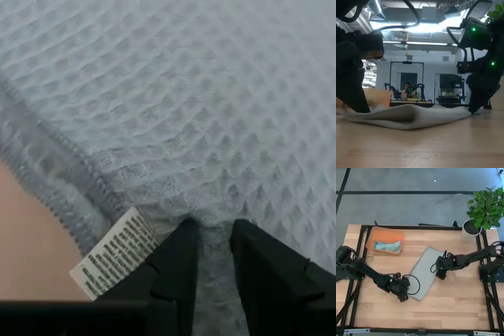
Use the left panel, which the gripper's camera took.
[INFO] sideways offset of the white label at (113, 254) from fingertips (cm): left by 3
